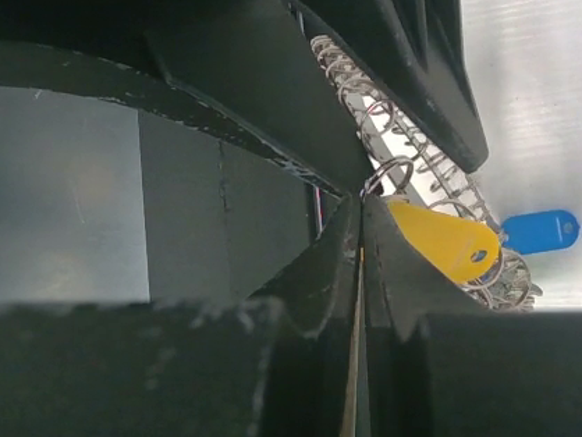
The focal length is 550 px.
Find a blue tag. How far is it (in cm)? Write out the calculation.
Location: (542, 230)
Edge pixels: (538, 212), (544, 251)
Size in pixels = sqrt((544 - 538)^2 + (251 - 212)^2) = 39 px
Physical size ≈ 2.2 cm
Distance from the camera = focal length * physical size / size in pixels = 550 * 2.2 / 39 = 31.0 cm
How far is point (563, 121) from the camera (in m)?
0.314
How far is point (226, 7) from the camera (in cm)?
13.9
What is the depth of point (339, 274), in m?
0.091
